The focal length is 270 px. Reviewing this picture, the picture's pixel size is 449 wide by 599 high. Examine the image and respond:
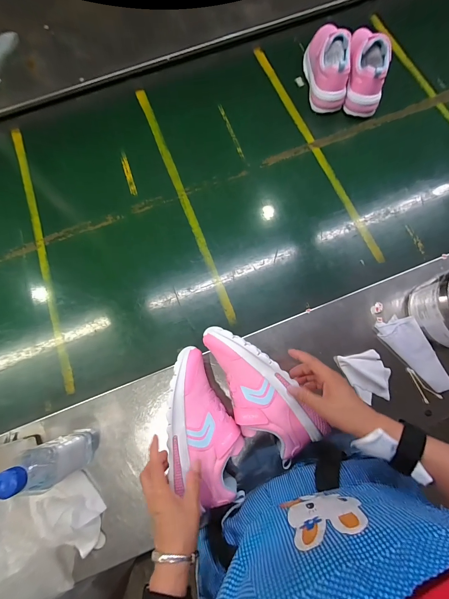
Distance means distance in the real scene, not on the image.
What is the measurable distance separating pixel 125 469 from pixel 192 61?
97.4 cm

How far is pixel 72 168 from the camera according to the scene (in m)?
0.795

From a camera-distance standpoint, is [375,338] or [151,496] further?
[375,338]

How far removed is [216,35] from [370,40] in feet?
1.320

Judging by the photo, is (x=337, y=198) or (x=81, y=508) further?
(x=337, y=198)

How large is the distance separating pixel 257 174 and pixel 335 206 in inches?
7.91

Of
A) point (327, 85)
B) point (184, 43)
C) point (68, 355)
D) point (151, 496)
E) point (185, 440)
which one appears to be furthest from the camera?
point (184, 43)

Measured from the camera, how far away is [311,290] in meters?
0.583

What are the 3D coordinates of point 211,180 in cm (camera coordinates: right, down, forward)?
(-3.0, -28.7, 65.3)

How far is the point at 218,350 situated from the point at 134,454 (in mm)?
246

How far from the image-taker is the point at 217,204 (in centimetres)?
63.8

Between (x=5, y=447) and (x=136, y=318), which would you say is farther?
(x=136, y=318)

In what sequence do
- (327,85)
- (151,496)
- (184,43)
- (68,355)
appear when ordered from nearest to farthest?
(151,496) < (68,355) < (327,85) < (184,43)

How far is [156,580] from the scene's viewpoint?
30.6cm

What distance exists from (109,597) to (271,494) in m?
0.536

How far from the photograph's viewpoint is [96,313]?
0.578 m

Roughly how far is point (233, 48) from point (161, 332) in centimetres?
79.1

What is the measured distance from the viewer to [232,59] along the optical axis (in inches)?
28.95

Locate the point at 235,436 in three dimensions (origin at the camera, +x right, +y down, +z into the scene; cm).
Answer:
(1.8, 21.8, 43.0)

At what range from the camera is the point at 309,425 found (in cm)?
41.7

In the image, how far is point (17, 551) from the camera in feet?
1.369

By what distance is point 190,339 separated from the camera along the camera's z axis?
55.9 cm

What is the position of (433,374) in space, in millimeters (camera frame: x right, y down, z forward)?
(383, 138, 498)
